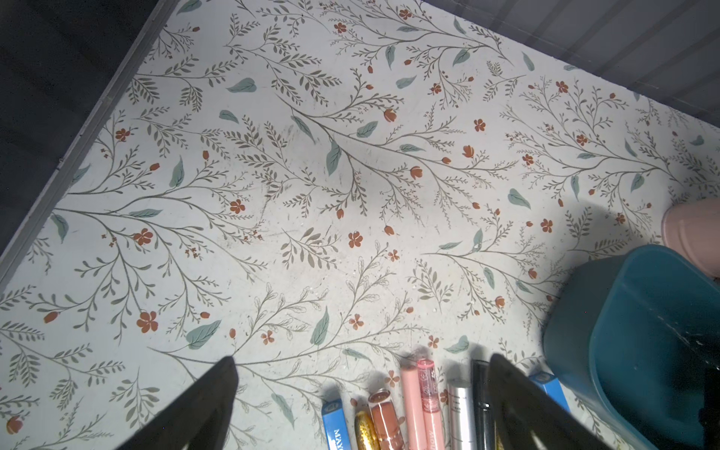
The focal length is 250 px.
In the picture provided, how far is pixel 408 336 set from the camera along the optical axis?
10.33 inches

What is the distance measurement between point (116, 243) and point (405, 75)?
0.361 metres

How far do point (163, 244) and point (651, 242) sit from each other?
56.9cm

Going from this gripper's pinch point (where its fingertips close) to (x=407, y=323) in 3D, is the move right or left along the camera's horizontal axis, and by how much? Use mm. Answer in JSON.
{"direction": "right", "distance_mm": 50}

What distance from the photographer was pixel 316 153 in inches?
11.33

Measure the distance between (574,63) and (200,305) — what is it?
56.2 centimetres

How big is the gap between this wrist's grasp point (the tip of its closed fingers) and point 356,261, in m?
0.176

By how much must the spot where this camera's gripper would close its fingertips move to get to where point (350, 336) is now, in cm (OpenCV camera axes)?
(-1.0, 5.5, 16.0)

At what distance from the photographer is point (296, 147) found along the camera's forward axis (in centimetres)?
28.6

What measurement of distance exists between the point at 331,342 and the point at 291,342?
39 millimetres

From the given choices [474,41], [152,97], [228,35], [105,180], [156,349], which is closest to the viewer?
[156,349]

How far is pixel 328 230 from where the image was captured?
273mm

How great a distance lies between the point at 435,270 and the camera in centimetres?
27.9

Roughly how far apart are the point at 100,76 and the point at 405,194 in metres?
0.391

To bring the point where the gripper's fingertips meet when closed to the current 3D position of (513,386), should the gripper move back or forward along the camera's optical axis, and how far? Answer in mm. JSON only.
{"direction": "back", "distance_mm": 17}

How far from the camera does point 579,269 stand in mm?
287

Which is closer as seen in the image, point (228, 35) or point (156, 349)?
point (156, 349)

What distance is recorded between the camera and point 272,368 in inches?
9.46

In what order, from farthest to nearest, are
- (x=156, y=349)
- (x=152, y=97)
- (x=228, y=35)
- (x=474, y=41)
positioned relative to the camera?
(x=474, y=41)
(x=228, y=35)
(x=152, y=97)
(x=156, y=349)

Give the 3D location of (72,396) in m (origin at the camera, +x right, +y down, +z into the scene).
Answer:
(-0.246, 0.138, 0.216)

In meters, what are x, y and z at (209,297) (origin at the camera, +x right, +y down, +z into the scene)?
(-0.145, 0.066, 0.245)

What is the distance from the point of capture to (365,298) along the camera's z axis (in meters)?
0.264

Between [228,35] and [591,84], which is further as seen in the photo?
[591,84]

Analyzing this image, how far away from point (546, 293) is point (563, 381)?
8.3cm

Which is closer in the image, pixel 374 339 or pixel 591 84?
pixel 374 339

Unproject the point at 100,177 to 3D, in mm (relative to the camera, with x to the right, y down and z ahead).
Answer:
(-259, -44, 252)

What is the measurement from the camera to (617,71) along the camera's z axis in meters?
0.363
